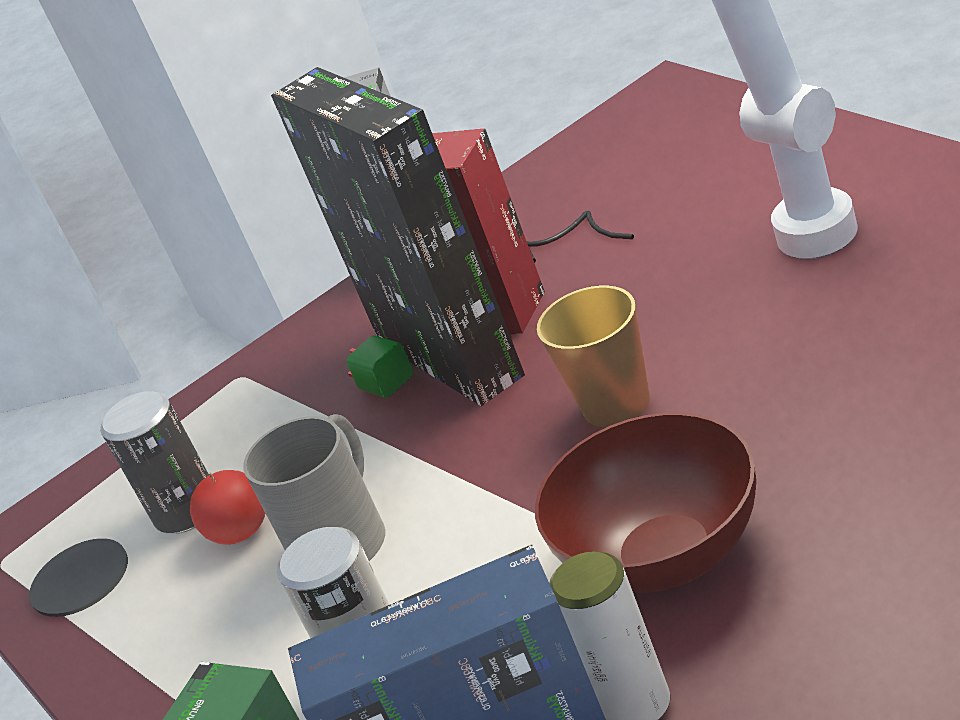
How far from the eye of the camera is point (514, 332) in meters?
1.674

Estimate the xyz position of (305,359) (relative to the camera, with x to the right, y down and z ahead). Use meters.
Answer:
(-0.177, -0.001, 1.759)

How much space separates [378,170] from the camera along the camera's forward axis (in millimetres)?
1465

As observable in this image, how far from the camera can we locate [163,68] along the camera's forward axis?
2540 millimetres

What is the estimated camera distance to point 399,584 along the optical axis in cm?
143.5

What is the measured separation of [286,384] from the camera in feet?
5.686

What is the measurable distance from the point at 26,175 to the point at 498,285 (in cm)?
145.1

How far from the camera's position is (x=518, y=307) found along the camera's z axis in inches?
65.50

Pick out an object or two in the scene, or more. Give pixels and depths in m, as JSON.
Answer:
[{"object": "box", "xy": [400, 230], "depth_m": 1.505}, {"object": "mug", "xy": [317, 489], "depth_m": 1.415}]

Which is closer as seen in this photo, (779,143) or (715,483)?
(715,483)

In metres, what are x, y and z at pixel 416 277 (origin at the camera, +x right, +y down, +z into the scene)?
(-0.056, -0.073, 1.540)

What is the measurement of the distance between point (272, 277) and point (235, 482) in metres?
1.262

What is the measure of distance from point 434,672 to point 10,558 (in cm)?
73.0

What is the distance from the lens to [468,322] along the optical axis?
1.557 meters

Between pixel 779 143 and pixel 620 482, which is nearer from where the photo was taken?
pixel 620 482

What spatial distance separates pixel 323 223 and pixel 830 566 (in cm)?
161.2

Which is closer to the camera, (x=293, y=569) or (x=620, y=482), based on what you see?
(x=293, y=569)

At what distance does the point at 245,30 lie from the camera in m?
2.592
